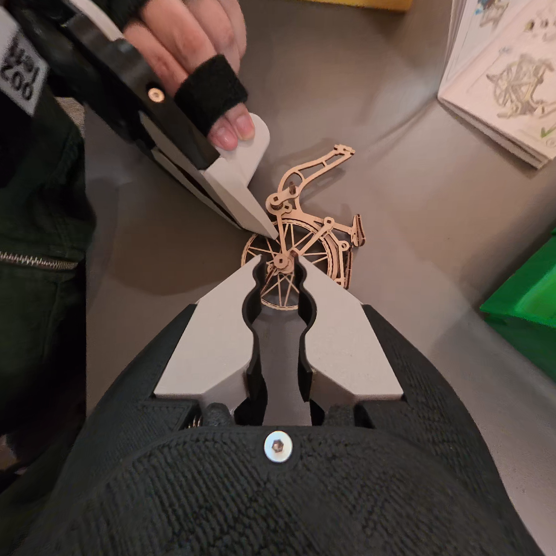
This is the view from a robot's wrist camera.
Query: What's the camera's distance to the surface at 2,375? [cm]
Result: The camera is 17.0 cm from the surface at 2,375.
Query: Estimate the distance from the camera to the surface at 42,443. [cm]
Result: I'd say 26.2 cm.
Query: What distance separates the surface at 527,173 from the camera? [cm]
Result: 16.9 cm from the camera.
